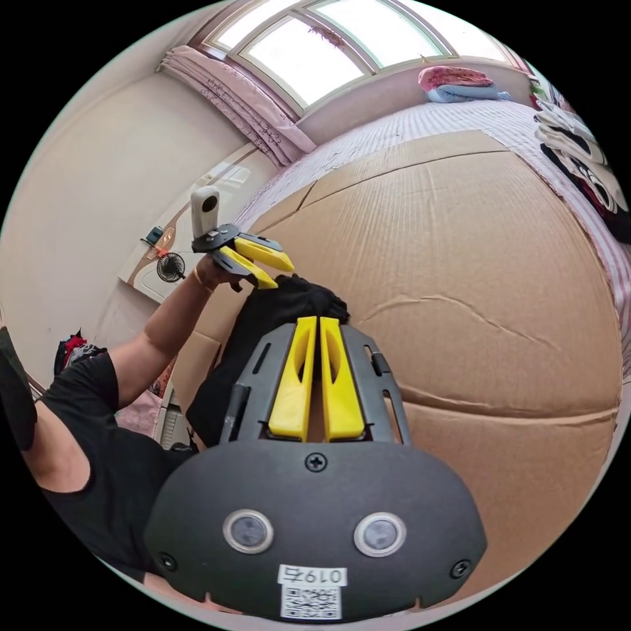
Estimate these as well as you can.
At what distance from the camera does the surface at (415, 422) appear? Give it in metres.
The camera is 0.166 m from the surface at (415, 422).
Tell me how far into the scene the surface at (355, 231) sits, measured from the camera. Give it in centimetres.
Its depth is about 40.4 cm.
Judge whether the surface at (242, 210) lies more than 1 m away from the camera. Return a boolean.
true
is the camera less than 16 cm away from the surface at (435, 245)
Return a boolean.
false
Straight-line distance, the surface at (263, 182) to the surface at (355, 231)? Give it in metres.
It's about 2.777 m.
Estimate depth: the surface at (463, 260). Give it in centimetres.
Maybe 21.1 cm.
